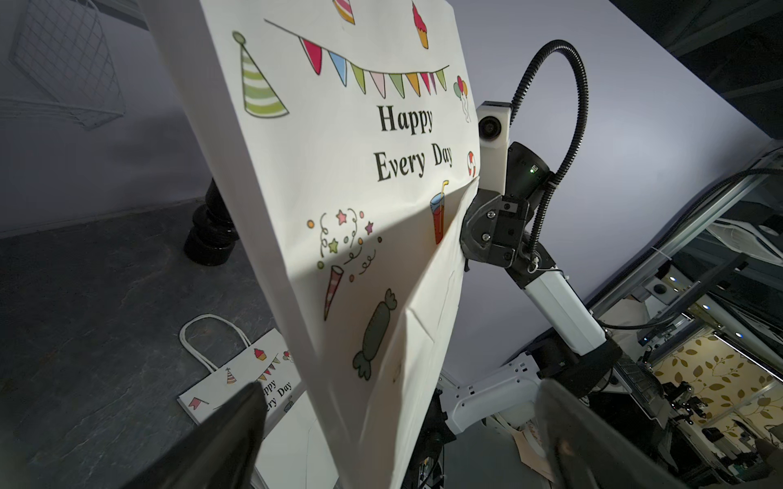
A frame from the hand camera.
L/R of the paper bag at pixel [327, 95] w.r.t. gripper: Left
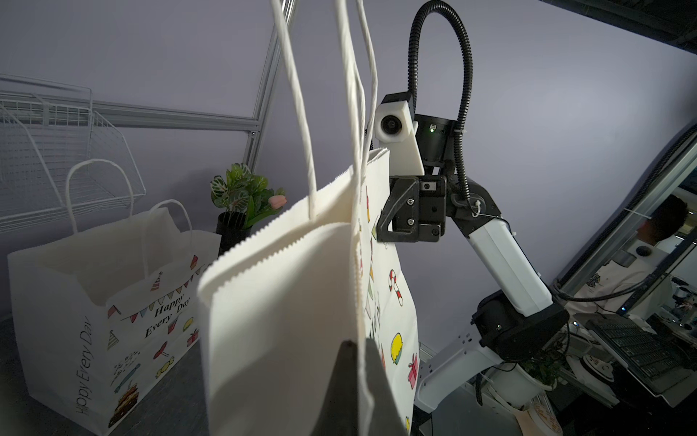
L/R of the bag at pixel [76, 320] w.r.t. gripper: Left
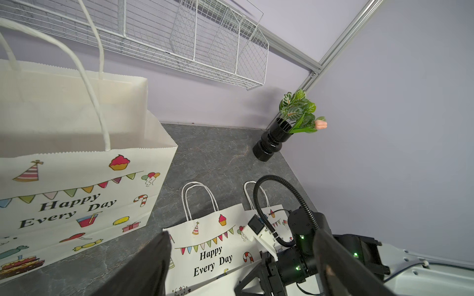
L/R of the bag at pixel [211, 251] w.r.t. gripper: Left
